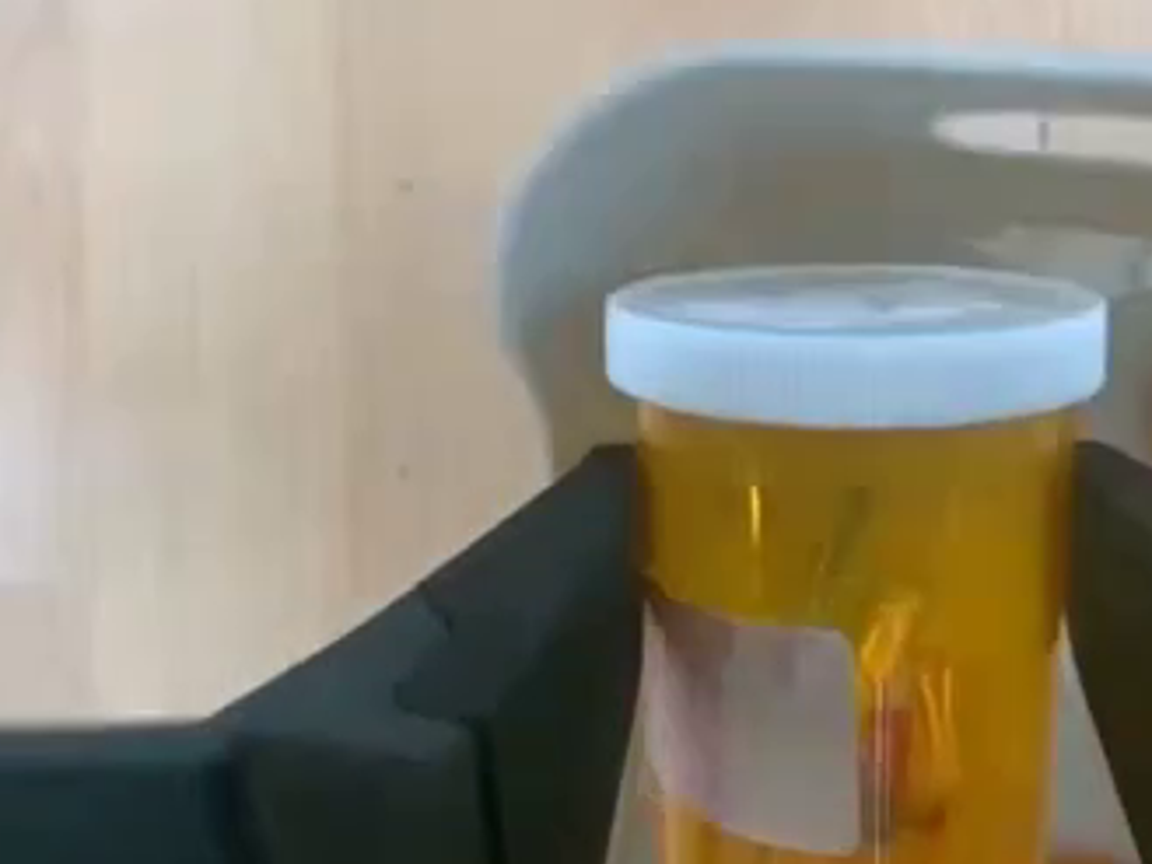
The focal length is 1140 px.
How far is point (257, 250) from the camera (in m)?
0.185
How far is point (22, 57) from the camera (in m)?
0.190
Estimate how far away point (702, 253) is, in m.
0.173
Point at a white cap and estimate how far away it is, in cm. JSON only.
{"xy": [803, 348], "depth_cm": 8.5}
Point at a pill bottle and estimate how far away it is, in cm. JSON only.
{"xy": [856, 390], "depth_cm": 8.5}
